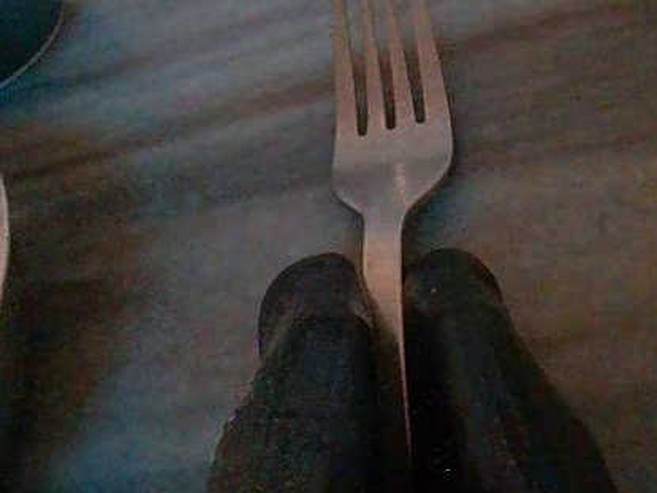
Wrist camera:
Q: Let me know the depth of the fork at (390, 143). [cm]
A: Roughly 12.4 cm.
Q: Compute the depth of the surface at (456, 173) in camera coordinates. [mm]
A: Estimated at 118 mm.
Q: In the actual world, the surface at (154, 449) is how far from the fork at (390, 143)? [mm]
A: Looks like 69 mm.
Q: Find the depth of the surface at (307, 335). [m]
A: About 0.075 m from the camera.
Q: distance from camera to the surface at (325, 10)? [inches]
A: Close to 6.1 in.
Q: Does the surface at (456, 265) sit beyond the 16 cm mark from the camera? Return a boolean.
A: false
